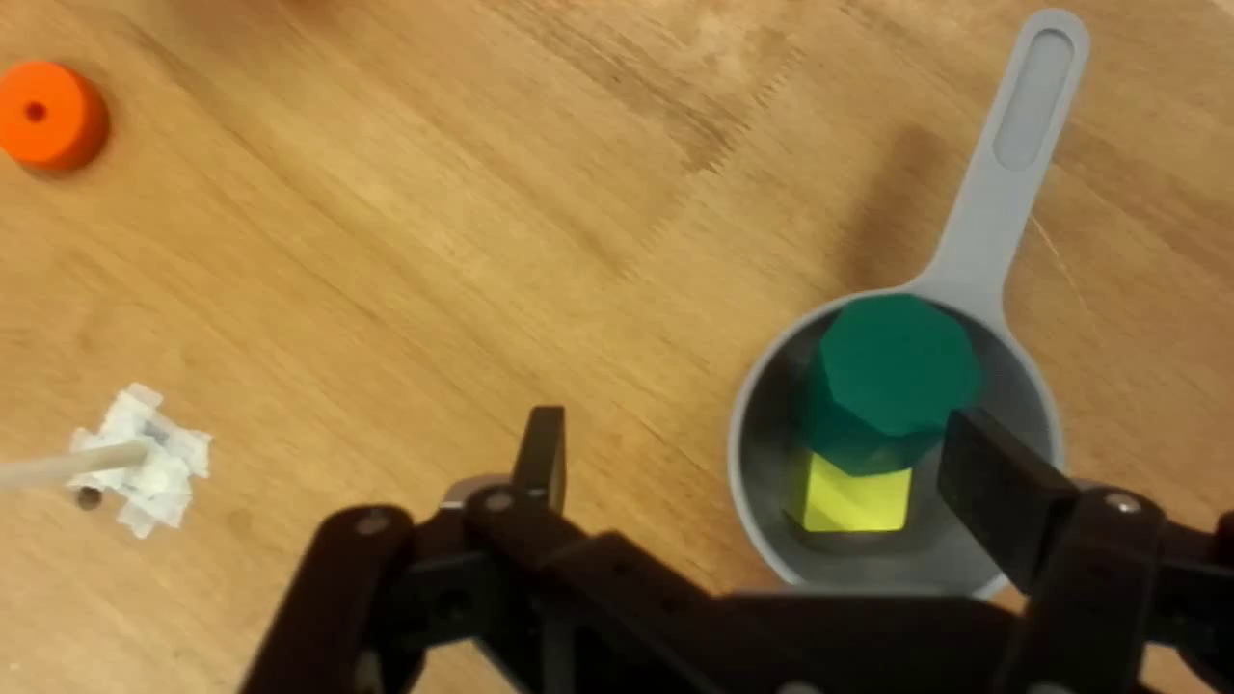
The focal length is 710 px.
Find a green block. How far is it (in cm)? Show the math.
Pixel: (893, 374)
Opposite edges: (835, 464), (938, 310)
Size in the image = sqrt((938 - 835)^2 + (464 - 310)^2) = 185 px
Actual size: about 4.9 cm
Depth = focal length * actual size / size in the image = 710 * 4.9 / 185 = 18.8 cm
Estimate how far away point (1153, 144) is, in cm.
24.2
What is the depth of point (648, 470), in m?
0.245
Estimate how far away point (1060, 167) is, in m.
0.243
